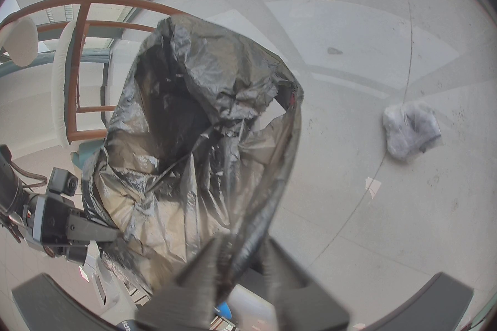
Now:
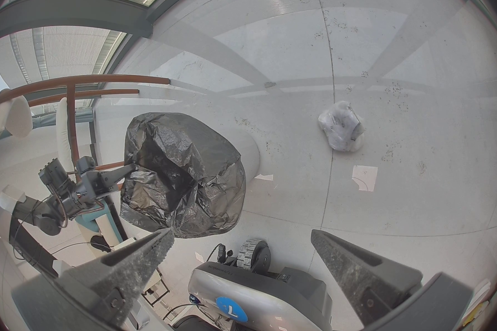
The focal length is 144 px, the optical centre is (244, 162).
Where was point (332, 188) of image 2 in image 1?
[367, 196]
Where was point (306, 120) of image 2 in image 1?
[367, 108]
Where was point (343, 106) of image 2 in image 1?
[426, 108]
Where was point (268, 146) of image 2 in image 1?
[311, 124]
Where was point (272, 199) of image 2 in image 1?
[294, 188]
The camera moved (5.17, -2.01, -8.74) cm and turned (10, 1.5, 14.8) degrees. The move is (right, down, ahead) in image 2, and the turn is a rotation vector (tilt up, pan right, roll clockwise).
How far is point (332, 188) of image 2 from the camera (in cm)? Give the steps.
In image 1: (367, 196)
Lens distortion: too large to triangulate
Depth by eye ≈ 33.2 cm
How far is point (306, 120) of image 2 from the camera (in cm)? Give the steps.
In image 1: (367, 108)
Lens distortion: too large to triangulate
Depth by eye ≈ 32.7 cm
